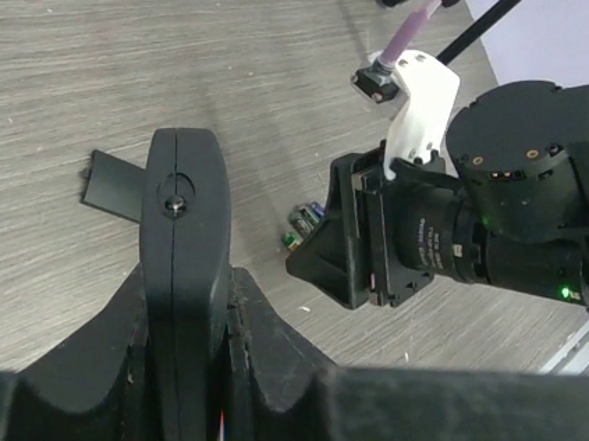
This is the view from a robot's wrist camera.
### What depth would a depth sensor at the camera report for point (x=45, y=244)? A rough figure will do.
about 0.35m

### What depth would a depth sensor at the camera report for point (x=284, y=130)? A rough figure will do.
about 0.52m

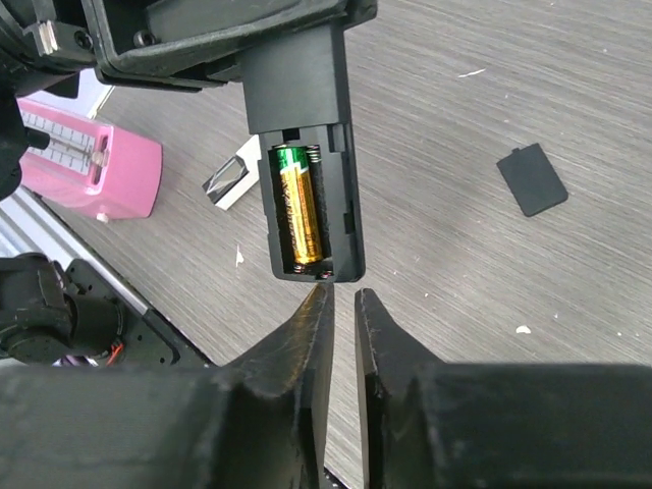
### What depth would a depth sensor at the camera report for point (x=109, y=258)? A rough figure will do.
about 0.54m

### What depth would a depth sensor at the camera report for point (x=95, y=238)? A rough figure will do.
about 0.55m

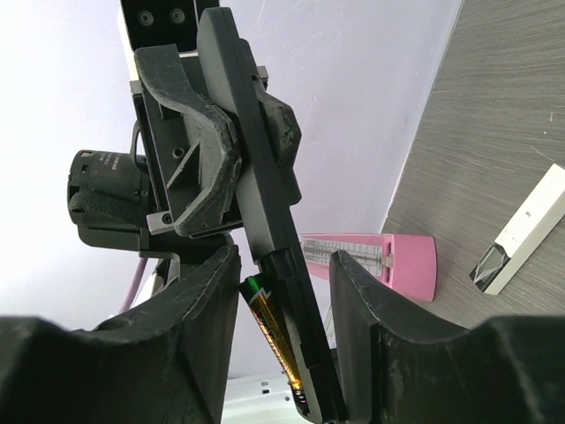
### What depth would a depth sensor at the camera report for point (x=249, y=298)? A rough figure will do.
about 0.13m

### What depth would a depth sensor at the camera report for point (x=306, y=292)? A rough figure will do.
about 0.12m

